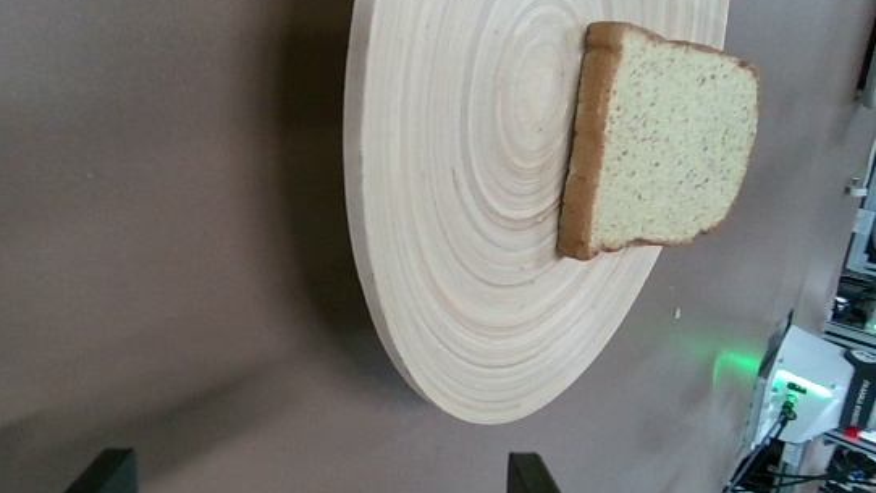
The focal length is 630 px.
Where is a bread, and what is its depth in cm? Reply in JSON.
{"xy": [666, 120], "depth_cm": 32.0}
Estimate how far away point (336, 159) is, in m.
0.218
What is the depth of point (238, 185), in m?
0.190
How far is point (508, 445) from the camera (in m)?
0.378
